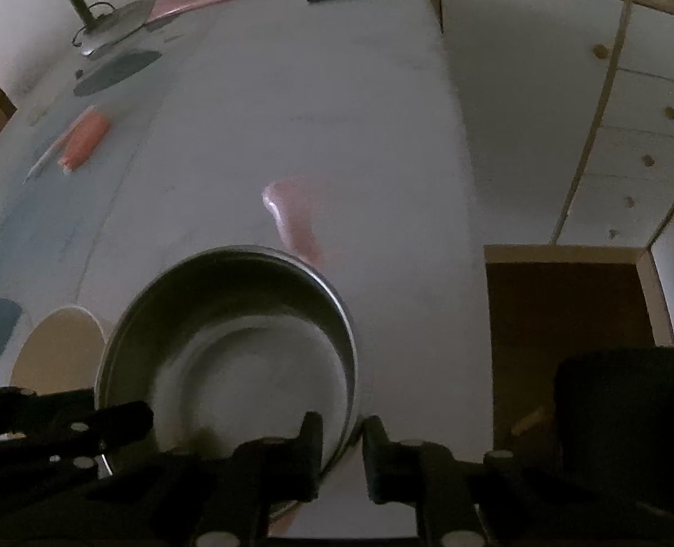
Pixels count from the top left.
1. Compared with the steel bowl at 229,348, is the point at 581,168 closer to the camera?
no
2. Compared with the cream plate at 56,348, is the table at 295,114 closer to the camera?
no
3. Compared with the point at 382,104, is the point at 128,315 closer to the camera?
yes
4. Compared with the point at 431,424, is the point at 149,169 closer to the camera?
no
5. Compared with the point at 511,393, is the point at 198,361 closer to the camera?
yes
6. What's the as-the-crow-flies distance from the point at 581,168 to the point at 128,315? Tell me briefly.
Somewhere around 860 millimetres.
